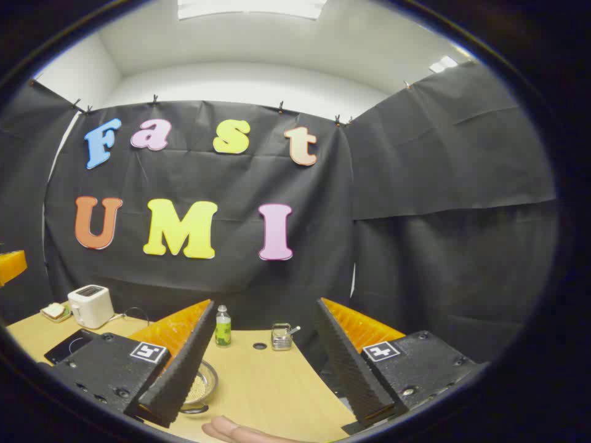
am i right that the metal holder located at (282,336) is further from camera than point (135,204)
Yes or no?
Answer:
No.
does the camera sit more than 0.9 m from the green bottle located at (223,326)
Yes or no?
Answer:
No.
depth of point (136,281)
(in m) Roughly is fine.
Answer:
Around 0.68 m.
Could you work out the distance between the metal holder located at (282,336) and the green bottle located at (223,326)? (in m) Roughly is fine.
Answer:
Around 0.22 m.
